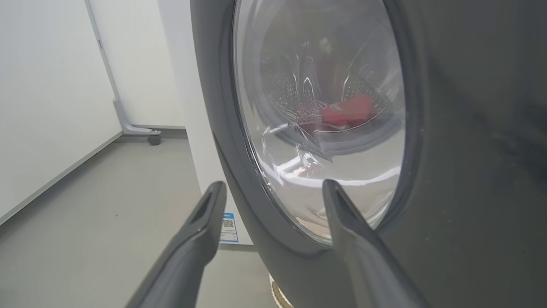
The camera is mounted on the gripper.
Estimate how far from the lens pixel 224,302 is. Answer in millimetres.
530 mm.
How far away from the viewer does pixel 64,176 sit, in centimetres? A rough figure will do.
The depth is 97 cm.
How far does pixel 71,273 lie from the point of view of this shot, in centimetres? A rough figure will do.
About 59 cm from the camera.
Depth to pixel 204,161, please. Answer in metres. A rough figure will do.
About 0.50 m from the camera.
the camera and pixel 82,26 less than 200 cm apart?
yep
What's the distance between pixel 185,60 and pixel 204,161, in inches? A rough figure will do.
Close to 8 in.
